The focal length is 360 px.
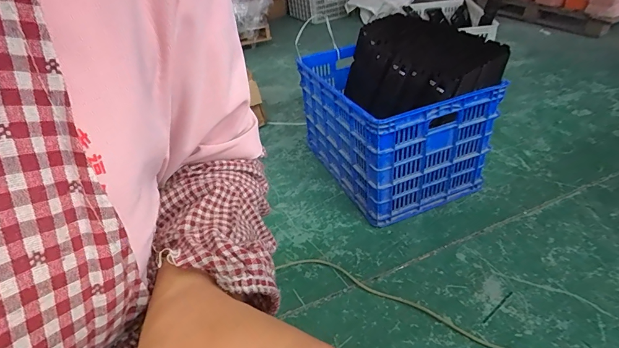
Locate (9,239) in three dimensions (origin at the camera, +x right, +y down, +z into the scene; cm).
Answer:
(-9.3, 2.1, 11.2)

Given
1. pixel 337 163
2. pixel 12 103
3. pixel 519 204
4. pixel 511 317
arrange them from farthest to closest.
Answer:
1. pixel 337 163
2. pixel 519 204
3. pixel 511 317
4. pixel 12 103

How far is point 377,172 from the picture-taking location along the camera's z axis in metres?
1.051

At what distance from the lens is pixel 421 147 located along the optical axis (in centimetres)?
104.6

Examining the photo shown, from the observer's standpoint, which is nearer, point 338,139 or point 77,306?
point 77,306

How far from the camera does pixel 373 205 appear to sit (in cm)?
115.5

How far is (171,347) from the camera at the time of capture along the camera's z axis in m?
0.125

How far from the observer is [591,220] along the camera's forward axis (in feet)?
3.229

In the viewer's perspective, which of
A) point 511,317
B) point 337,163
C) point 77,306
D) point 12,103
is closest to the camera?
point 12,103

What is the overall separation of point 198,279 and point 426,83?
0.977 metres

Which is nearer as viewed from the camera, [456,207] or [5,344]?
[5,344]

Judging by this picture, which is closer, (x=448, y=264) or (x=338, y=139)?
(x=448, y=264)

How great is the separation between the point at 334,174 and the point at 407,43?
21.13 inches

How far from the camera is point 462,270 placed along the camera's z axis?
0.969 m

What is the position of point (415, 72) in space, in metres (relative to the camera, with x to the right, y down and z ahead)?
(0.312, -0.297, 1.057)

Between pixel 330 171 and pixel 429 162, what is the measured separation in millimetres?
449

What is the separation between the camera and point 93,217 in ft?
0.425

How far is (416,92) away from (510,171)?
1.572 ft

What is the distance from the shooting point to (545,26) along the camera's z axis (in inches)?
68.19

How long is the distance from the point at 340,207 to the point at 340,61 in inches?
23.11

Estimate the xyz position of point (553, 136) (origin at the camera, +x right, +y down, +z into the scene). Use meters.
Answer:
(0.883, -0.135, 1.302)

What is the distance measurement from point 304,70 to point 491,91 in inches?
26.04

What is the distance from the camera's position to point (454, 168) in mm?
1138
